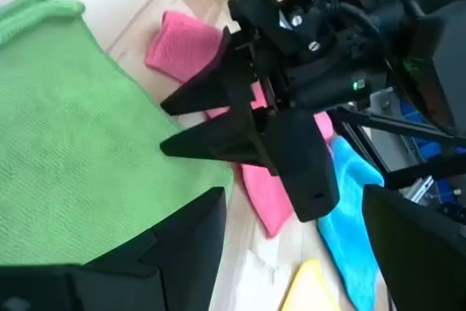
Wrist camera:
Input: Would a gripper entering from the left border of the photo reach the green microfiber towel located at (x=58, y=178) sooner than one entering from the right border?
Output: yes
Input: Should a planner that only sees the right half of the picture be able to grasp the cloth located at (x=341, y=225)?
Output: yes
